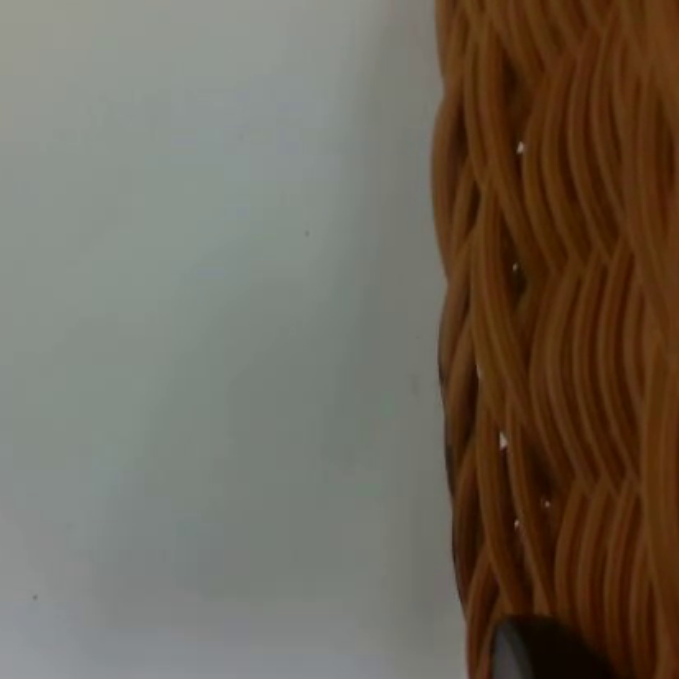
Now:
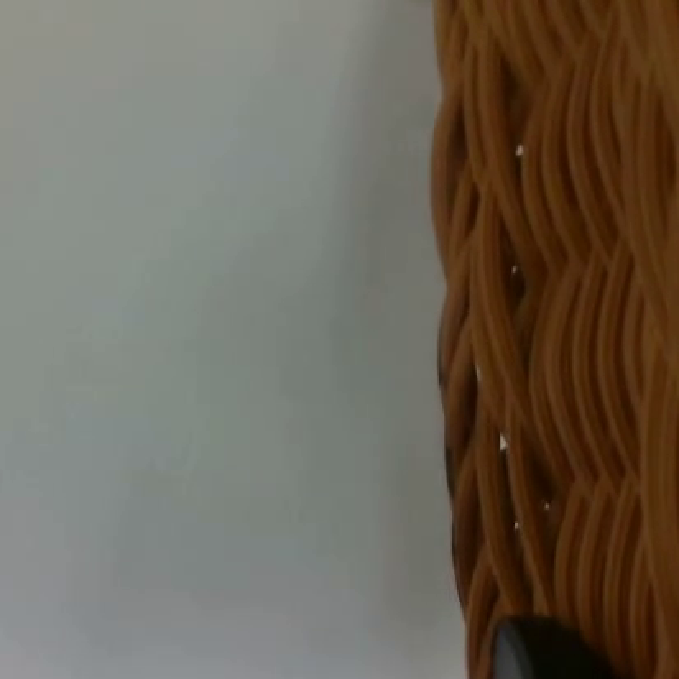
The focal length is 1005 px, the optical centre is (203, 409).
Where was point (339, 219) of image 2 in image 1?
[429, 283]
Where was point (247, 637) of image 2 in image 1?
out of view
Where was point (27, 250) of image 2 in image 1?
[140, 294]
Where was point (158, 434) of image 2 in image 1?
[248, 478]
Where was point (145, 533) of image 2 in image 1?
[229, 572]
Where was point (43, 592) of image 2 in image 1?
[132, 622]
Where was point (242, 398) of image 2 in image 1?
[328, 449]
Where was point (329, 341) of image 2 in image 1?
[412, 399]
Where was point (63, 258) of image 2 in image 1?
[172, 304]
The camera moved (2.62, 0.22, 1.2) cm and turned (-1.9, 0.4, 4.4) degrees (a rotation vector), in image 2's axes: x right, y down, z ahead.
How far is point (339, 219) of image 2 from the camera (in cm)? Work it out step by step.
In image 1: (429, 283)
Lens distortion: small
With the camera's turn undone = (429, 283) rotated by (1.9, -0.4, -4.4) degrees = (411, 232)
Disparity in x = 411 - 339 = 72 px
Pixels from centre = 411 - 203 = 208 px
Depth = (focal length * move right - pixels from centre * move ahead) / disparity = (1005 * 2.62 - 208 * 1.2) / 72 = (2633.1 - 249.6) / 72 = 2383.5 / 72 = 33.1 cm
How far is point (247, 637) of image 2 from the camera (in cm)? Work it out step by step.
In image 1: out of view, so can't triangulate
Depth ≈ 30.7 cm
